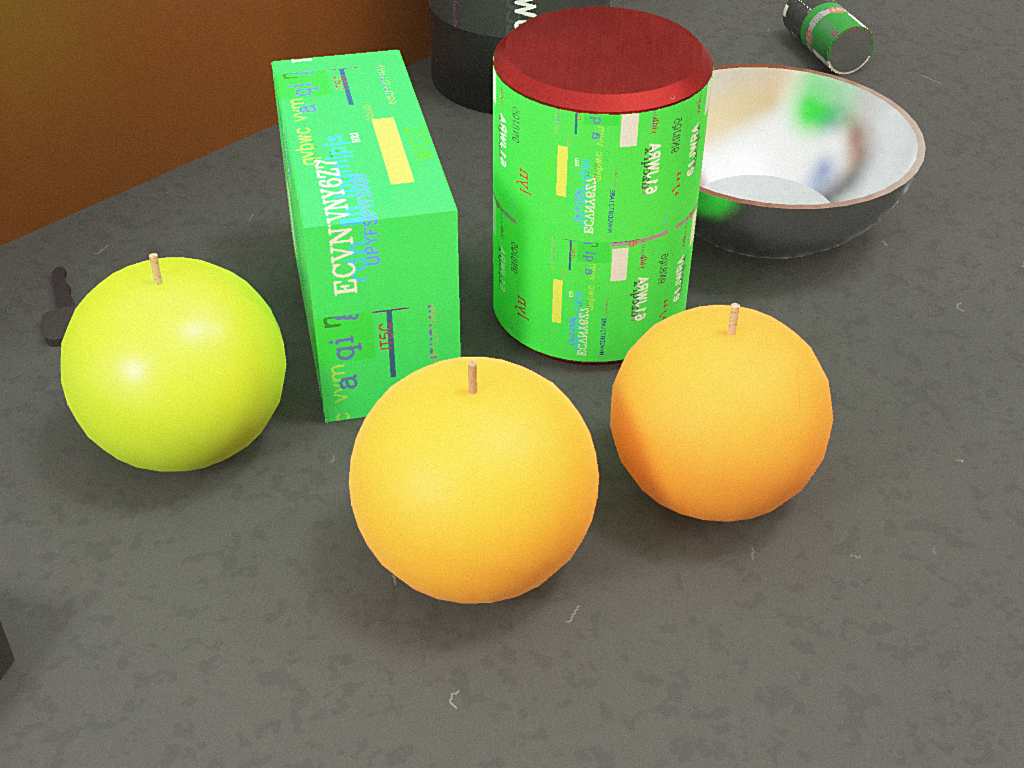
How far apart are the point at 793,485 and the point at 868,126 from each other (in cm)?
22.5

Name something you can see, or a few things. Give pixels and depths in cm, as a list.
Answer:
- box (367,225): 40.9 cm
- battery (829,33): 65.2 cm

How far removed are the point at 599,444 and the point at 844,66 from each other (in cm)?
31.0

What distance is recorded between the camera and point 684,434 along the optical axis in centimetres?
38.3

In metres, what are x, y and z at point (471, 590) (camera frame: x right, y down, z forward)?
(-0.011, 0.058, 0.366)

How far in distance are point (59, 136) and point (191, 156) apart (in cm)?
6.8

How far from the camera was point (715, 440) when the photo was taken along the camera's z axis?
38.1cm

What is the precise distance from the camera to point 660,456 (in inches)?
15.34

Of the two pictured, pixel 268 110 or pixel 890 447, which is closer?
pixel 890 447

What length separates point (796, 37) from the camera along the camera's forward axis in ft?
2.253

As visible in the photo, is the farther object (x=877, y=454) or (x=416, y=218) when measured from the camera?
(x=877, y=454)

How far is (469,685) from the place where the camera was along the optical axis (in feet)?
1.218

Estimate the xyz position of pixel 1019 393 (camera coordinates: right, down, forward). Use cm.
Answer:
(18.3, 0.3, 47.2)

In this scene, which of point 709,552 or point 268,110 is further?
point 268,110

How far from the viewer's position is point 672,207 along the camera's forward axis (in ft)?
1.458

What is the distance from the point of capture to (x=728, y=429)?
0.380 meters

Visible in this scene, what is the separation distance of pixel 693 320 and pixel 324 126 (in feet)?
0.486

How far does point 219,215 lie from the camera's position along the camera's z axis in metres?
0.558
